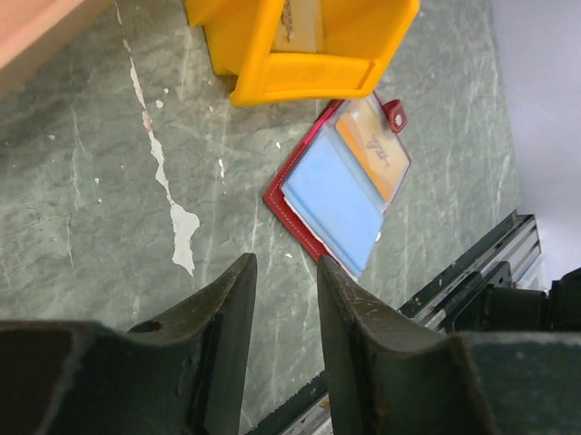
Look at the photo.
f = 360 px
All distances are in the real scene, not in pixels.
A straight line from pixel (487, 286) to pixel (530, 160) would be 12.0 inches long.
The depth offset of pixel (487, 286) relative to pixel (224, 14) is 10.0 inches.
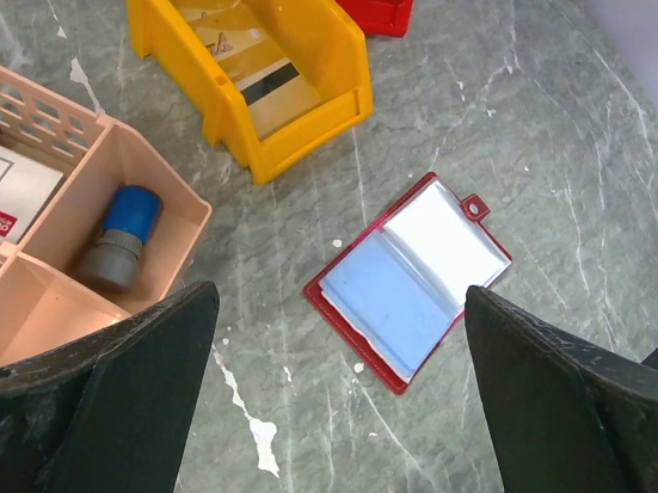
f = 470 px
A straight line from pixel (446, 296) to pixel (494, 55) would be 11.5 inches long.
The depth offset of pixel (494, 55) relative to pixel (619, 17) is -3.7 inches.
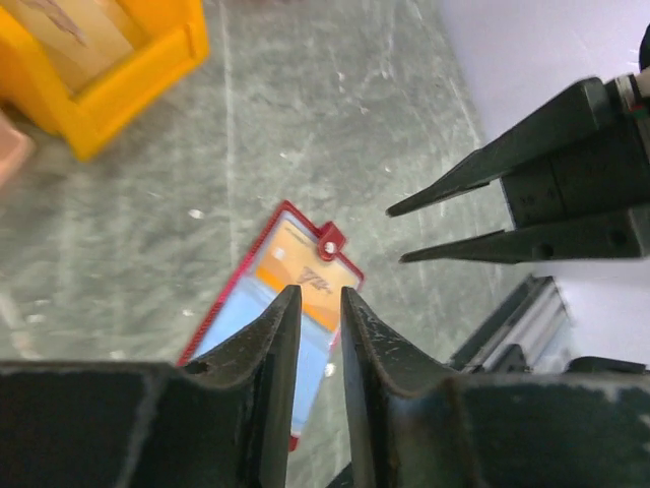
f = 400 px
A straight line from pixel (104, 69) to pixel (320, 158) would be 7.1 inches long.
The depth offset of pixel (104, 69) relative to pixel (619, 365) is -4.5 inches.
